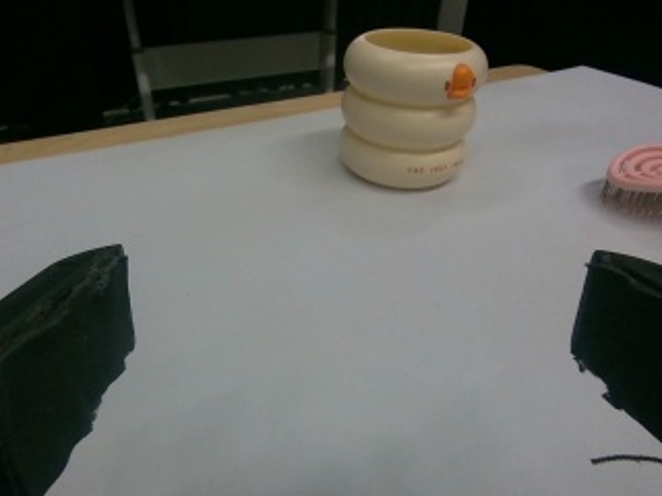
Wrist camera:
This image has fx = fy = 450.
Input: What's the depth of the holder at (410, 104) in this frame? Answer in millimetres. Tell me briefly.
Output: Seen from the camera, the holder at (410, 104) lies at a depth of 309 mm.
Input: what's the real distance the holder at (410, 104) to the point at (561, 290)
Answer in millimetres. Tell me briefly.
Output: From the holder at (410, 104) to the point at (561, 290) it is 152 mm.
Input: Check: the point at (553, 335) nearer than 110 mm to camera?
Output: No
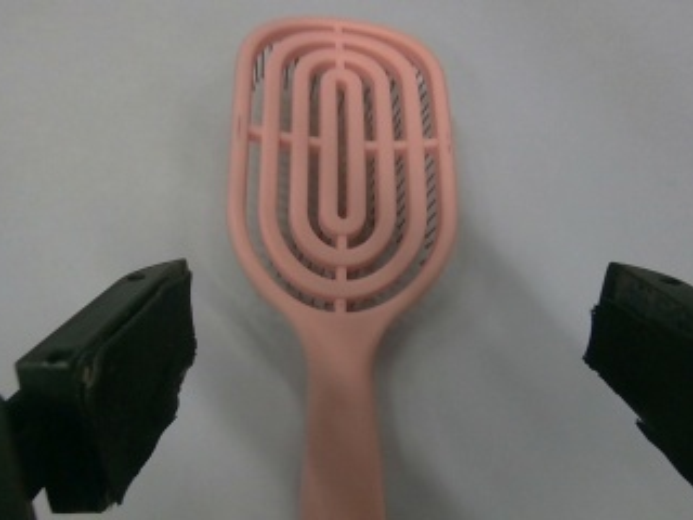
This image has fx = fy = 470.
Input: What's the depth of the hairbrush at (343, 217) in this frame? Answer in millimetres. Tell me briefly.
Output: Seen from the camera, the hairbrush at (343, 217) lies at a depth of 152 mm.
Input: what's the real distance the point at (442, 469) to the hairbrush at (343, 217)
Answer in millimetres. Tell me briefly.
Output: From the point at (442, 469) to the hairbrush at (343, 217) it is 92 mm.
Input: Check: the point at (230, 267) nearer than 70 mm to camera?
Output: No
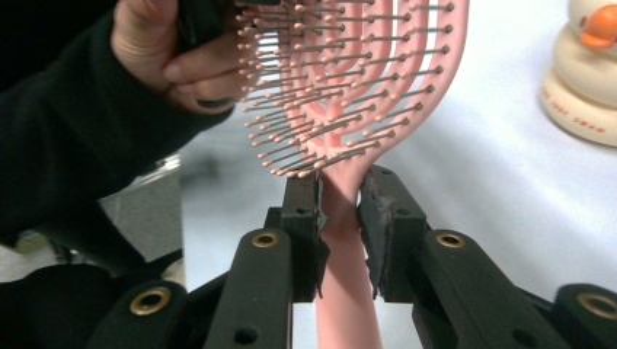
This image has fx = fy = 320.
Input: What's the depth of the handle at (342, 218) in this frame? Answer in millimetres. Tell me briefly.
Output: Seen from the camera, the handle at (342, 218) lies at a depth of 94 mm.
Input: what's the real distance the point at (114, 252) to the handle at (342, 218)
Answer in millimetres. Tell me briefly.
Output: From the point at (114, 252) to the handle at (342, 218) it is 496 mm.
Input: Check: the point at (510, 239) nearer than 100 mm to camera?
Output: No
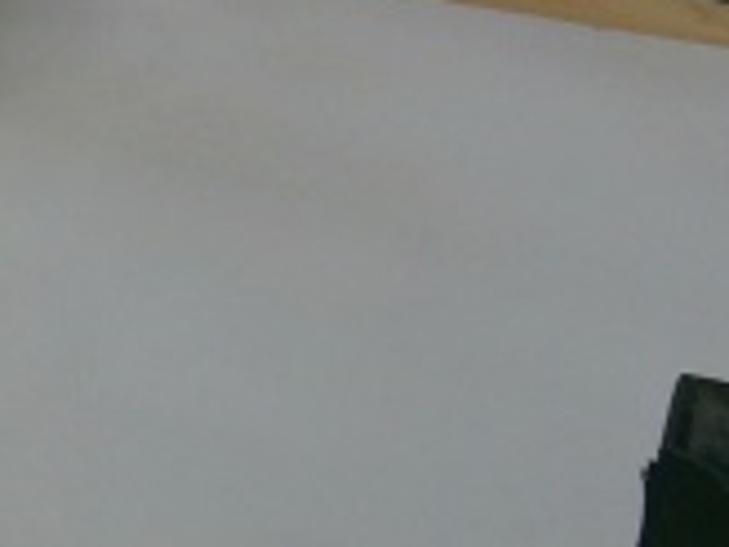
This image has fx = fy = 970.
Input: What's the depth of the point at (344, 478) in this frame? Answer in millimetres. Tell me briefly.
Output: Seen from the camera, the point at (344, 478) lies at a depth of 198 mm.
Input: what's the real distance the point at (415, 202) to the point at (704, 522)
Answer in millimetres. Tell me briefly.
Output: From the point at (415, 202) to the point at (704, 522) it is 195 mm.
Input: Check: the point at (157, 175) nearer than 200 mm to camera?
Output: No
